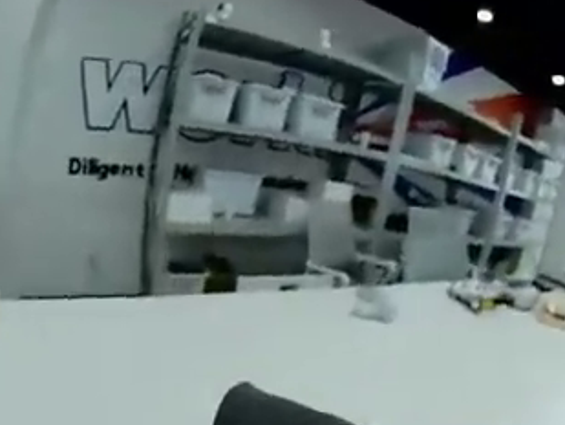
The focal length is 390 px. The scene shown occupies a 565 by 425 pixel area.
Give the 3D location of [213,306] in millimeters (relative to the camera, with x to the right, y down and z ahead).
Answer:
(-186, 238, 984)

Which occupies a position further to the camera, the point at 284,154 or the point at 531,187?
the point at 531,187

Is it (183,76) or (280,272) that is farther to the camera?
(280,272)

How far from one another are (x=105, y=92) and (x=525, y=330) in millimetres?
2561

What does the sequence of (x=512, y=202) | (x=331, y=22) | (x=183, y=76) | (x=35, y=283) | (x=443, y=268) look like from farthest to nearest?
(x=512, y=202), (x=331, y=22), (x=35, y=283), (x=183, y=76), (x=443, y=268)

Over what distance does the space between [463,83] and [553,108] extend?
2000 mm

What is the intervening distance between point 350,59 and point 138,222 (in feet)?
5.639

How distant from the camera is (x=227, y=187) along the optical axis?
237.1 centimetres

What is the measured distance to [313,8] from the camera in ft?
9.013

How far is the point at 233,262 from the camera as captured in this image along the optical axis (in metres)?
2.787

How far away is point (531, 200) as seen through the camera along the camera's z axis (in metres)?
3.782

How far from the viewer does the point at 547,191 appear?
12.948ft

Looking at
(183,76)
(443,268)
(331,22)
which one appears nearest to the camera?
(443,268)

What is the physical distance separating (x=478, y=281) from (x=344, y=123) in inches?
81.94

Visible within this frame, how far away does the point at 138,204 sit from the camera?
8.150 feet

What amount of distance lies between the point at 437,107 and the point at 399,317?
8.121 feet

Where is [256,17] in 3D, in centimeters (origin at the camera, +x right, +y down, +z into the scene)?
(-24.6, -140.4, 257.1)

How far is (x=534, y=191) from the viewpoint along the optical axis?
3659mm

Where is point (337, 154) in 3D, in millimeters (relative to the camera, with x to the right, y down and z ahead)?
(433, -470, 3119)

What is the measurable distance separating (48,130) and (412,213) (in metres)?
2.458

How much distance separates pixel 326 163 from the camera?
122.66 inches

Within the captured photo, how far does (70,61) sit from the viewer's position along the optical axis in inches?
81.52

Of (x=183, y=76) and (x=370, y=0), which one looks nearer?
(x=183, y=76)
